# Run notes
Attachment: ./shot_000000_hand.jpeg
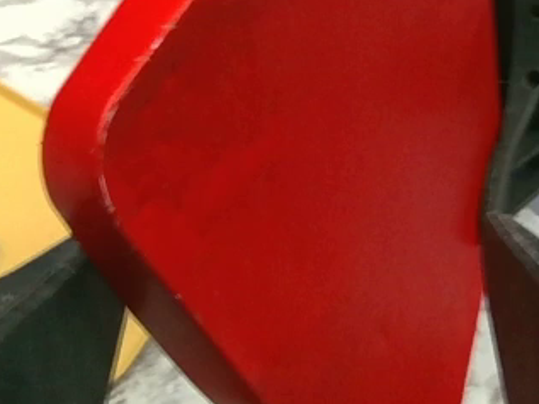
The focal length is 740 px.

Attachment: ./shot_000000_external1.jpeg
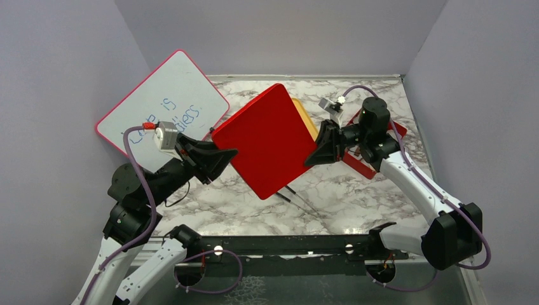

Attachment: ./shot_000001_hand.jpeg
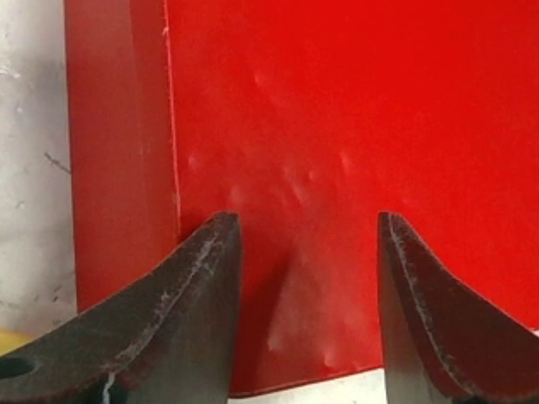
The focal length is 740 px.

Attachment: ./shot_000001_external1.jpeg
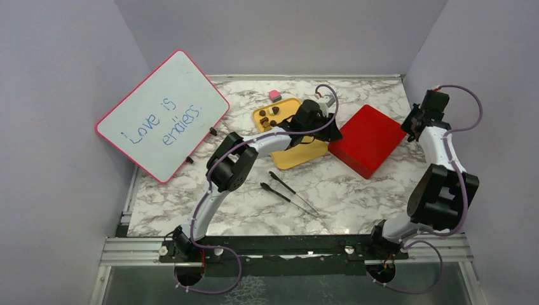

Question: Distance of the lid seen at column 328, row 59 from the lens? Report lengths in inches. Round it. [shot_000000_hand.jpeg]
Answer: around 7 inches

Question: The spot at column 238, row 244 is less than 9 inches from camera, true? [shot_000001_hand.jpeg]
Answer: yes

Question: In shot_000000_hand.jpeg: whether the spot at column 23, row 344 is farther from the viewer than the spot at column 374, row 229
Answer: no

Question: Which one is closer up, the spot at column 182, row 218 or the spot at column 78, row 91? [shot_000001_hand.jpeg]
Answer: the spot at column 182, row 218

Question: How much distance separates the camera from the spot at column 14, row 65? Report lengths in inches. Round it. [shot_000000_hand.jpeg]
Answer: around 30 inches

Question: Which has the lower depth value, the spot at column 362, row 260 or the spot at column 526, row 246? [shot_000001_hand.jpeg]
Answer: the spot at column 362, row 260

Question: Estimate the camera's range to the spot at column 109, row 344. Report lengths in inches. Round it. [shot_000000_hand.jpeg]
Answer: around 5 inches

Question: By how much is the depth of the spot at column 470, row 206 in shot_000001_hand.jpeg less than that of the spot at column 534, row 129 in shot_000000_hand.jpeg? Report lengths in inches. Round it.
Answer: 7 inches

